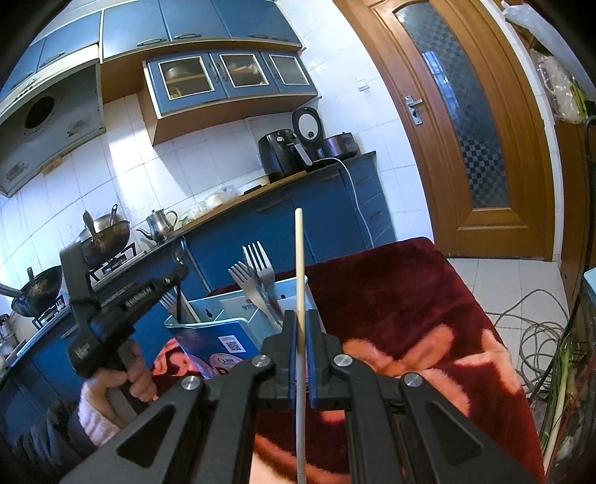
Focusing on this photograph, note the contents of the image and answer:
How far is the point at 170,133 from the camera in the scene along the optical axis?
947 millimetres

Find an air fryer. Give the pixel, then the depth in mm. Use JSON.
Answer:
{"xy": [279, 151], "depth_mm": 1124}

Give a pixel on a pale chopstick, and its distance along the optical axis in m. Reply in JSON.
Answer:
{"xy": [299, 261], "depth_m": 0.139}

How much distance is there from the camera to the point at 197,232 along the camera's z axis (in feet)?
2.293

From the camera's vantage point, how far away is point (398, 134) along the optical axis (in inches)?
44.88

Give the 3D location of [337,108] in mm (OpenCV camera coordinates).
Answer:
(265, -1027, 1301)

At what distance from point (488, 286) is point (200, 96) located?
1746mm

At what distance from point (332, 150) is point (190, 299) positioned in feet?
3.696

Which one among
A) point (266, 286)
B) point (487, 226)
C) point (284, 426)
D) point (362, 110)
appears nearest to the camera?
point (284, 426)

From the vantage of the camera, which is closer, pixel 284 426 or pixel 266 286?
pixel 284 426

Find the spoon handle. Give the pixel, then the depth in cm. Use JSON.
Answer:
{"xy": [180, 303], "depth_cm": 27.9}

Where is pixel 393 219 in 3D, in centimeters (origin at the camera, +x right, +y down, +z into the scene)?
(66.2, -26.9, 148.1)

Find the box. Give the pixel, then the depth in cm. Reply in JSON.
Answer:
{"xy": [227, 331], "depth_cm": 19.5}

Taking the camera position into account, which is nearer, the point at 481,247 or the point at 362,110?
the point at 481,247

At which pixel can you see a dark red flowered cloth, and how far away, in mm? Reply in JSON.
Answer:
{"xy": [402, 305], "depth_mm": 283}

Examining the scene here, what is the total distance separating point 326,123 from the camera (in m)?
1.429

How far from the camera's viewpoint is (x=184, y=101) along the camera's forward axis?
77.4 cm

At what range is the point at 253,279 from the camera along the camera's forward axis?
0.250 m

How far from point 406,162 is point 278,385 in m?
1.460

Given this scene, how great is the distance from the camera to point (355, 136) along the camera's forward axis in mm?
1346

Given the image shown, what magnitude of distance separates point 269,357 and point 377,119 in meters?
1.501

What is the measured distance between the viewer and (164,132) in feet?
2.901
